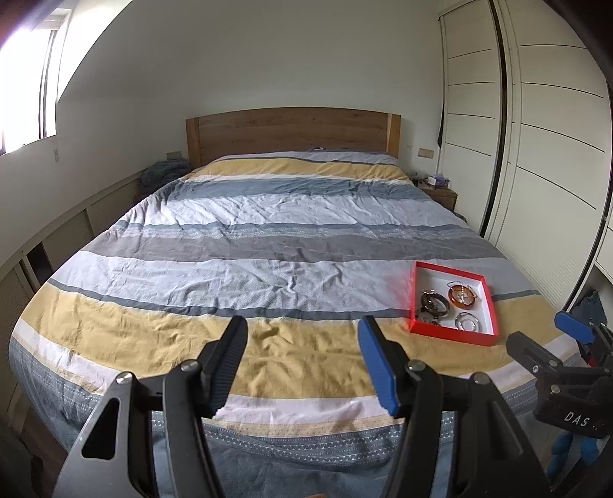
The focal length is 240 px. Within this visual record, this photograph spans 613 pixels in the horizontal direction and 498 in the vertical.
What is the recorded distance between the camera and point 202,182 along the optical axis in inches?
54.05

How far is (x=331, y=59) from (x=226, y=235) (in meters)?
1.820

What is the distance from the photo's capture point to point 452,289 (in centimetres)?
49.4

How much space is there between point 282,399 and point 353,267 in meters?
0.380

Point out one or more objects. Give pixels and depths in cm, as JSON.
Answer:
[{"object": "striped duvet", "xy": [268, 245], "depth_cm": 69.0}, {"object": "wooden headboard", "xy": [293, 134], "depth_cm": 175.4}]

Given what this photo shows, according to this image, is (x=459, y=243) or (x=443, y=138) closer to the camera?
(x=459, y=243)

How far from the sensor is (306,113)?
1669mm

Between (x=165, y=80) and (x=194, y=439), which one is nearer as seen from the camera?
(x=194, y=439)

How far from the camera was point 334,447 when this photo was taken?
0.773 ft

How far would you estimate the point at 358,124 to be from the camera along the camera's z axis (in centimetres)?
171.0

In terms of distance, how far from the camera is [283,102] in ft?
5.431

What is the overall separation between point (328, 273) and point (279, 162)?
1.193 meters

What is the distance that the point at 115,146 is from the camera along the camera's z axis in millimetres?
1248

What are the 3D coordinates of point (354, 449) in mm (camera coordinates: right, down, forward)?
(68, 254, 230)

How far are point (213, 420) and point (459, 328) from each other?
499mm

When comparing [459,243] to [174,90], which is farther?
[174,90]

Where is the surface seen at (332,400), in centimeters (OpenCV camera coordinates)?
(4.3, 21.3, 30.5)

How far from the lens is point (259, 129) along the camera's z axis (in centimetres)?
172.3
